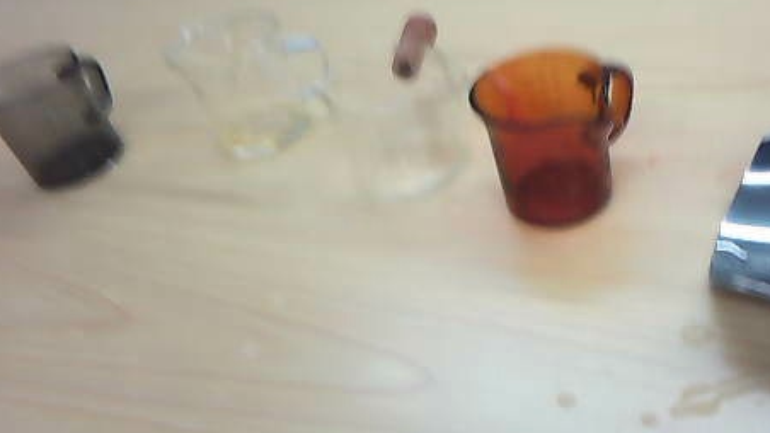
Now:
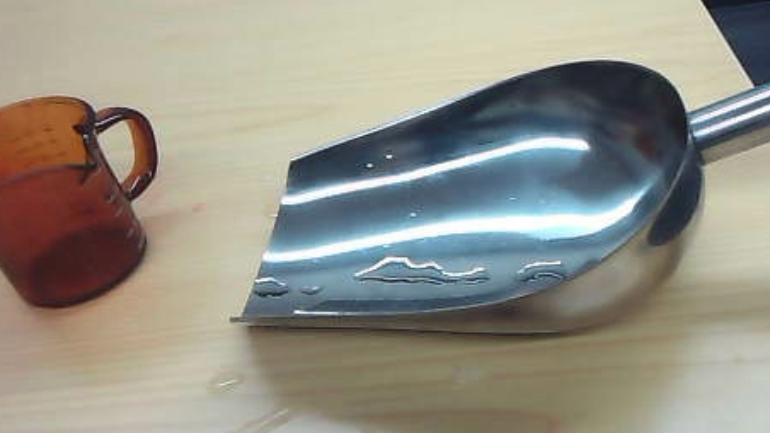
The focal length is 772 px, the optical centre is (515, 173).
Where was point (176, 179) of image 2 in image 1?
[628, 129]
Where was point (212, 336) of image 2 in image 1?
[678, 287]
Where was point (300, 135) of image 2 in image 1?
[746, 107]
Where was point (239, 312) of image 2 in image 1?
[704, 272]
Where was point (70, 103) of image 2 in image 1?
[579, 54]
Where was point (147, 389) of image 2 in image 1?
[625, 321]
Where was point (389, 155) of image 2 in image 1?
out of view
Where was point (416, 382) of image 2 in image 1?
out of view
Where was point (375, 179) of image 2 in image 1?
out of view
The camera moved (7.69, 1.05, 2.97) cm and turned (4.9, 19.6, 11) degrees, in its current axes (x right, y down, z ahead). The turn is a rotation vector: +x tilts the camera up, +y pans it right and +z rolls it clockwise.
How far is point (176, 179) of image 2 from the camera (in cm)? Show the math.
Same point in image 1: (628, 129)
Lens distortion: small
Without the rotation = (628, 129) rotated by (-4.9, -19.6, -11) degrees = (358, 200)
Disparity in x = 358 − 176 = 182 px
Pixels from centre = 358 − 515 = -157 px
Depth = (focal length × move right − pixels from centre × move ahead) / disparity = (772 × 7.69 − (-157) × 2.97) / 182 = (5936.68 − (-466.29)) / 182 = 6402.97 / 182 = 35.2 cm
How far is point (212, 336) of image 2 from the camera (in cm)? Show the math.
Same point in image 1: (678, 287)
Lens distortion: small
Without the rotation = (678, 287) rotated by (-4.9, -19.6, -11) degrees = (438, 345)
Disparity in x = 438 − 212 = 226 px
Pixels from centre = 438 − 515 = -77 px
Depth = (focal length × move right − pixels from centre × move ahead) / disparity = (772 × 7.69 − (-77) × 2.97) / 226 = (5936.68 − (-228.69)) / 226 = 6165.37 / 226 = 27.3 cm
